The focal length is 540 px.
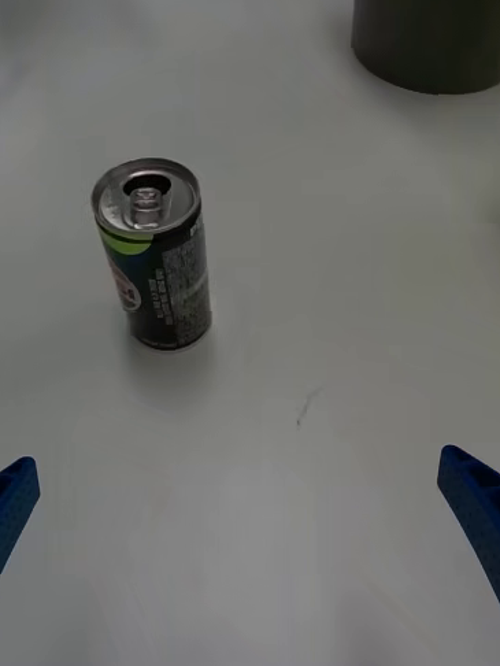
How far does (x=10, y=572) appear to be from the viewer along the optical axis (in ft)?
0.775

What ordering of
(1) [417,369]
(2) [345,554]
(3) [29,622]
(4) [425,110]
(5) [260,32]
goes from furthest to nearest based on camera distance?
(5) [260,32]
(4) [425,110]
(1) [417,369]
(2) [345,554]
(3) [29,622]

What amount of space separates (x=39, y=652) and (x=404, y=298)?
0.885ft

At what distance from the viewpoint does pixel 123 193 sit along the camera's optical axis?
0.811ft

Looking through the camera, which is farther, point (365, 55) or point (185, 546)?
point (365, 55)

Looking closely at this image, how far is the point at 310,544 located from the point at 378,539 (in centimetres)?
3.3

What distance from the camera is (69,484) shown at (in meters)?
0.260

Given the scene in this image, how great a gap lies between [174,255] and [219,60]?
325 millimetres

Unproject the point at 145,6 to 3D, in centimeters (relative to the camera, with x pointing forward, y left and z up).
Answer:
(54.2, 10.8, 34.1)

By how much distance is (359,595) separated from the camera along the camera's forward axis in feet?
0.804

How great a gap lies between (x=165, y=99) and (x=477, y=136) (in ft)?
0.862

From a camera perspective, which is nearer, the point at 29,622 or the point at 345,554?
the point at 29,622

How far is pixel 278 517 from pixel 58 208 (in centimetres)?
25.5

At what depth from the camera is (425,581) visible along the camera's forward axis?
251 mm

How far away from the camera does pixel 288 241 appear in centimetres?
36.5

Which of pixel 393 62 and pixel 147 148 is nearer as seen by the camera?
pixel 147 148

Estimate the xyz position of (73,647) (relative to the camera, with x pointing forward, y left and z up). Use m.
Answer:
(0.222, 0.073, -0.130)

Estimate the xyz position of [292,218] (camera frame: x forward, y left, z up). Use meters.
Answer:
(0.379, -0.030, 0.081)

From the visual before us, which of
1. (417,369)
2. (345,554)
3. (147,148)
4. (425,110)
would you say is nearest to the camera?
(345,554)

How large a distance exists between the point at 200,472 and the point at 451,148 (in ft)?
1.076

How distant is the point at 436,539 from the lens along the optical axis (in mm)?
262

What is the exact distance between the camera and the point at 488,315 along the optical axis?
0.340 meters

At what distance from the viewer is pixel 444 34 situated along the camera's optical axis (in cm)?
42.7
